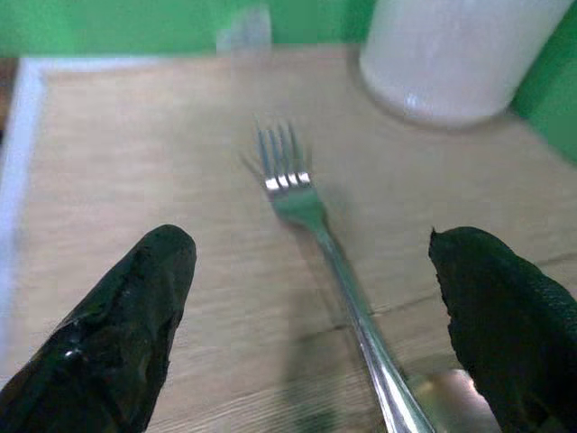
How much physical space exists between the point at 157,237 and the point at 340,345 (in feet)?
0.343

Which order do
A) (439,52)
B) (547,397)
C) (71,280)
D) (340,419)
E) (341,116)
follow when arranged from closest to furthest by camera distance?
(547,397), (340,419), (71,280), (439,52), (341,116)

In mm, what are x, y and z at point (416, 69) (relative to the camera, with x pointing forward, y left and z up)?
(224, -79, 89)

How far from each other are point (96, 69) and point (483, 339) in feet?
0.963

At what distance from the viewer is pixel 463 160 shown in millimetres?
238

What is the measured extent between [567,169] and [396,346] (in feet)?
0.593

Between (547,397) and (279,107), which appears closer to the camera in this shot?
(547,397)

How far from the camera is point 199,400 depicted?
14.3 cm

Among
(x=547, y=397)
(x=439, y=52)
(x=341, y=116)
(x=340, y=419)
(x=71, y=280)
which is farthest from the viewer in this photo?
(x=341, y=116)

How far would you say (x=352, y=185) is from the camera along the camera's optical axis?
0.712ft

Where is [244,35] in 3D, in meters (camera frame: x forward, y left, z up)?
(0.279, 0.034, 0.136)

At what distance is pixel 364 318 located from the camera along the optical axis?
16.7cm

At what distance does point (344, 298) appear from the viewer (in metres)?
0.173

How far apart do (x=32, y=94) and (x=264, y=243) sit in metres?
0.197

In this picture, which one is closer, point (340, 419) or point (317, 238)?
point (340, 419)

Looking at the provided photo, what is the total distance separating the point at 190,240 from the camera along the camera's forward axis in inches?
3.85

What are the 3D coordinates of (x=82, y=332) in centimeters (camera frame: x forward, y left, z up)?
(5.9, 3.4, -2.0)

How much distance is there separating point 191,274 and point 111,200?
0.405 feet

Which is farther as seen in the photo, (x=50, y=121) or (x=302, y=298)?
(x=50, y=121)

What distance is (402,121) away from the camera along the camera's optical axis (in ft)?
0.824

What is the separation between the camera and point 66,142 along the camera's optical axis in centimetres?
22.2

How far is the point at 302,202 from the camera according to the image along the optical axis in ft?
0.675

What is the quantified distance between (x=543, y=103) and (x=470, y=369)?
0.776 ft
